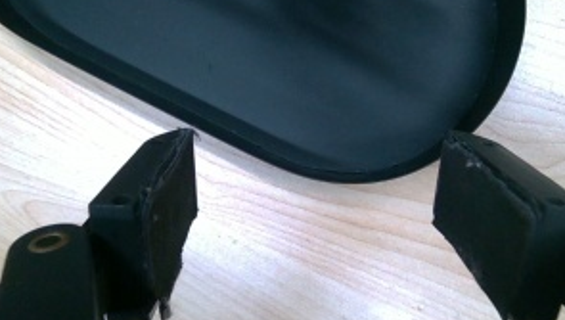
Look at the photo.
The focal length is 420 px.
Comparing how far the surface at (468, 144) and the surface at (223, 131) are from the camera, the farther is the surface at (223, 131).
The surface at (54, 71) is at a depth of 237 millimetres.
The camera is separated from the surface at (207, 173) by 231 millimetres.
The distance between the lens and the surface at (297, 123) is 221 millimetres.
